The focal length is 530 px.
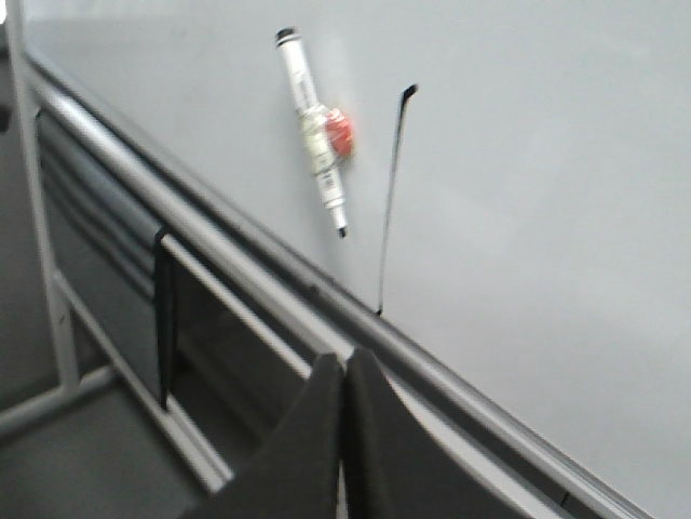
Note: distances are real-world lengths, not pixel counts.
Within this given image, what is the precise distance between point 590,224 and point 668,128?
0.053m

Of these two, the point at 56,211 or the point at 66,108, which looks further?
the point at 56,211

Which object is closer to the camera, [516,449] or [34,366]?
[516,449]

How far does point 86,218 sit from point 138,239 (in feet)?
0.563

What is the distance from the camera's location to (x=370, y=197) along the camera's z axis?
349 mm

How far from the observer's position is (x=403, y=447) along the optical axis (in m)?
0.077

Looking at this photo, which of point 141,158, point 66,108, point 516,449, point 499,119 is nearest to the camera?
point 499,119

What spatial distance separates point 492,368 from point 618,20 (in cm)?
19.4

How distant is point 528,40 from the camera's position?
0.247 m

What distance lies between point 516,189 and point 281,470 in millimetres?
230

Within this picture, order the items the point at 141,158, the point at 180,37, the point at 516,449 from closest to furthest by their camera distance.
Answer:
the point at 516,449
the point at 180,37
the point at 141,158

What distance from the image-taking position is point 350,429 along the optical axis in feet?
0.309

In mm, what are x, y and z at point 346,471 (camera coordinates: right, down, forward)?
(-1, 42, 100)

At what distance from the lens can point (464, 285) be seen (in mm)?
314

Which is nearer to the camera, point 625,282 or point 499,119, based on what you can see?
point 625,282

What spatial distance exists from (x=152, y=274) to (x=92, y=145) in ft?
0.606

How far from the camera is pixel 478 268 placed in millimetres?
303

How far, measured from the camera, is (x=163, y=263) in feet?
2.101

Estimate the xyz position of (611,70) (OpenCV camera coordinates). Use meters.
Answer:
(0.111, -0.075, 0.226)

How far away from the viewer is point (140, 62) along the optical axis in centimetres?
52.6

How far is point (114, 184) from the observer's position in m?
0.682

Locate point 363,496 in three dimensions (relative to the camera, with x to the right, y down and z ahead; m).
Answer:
(0.002, 0.036, 0.076)

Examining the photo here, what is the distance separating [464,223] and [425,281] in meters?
0.052
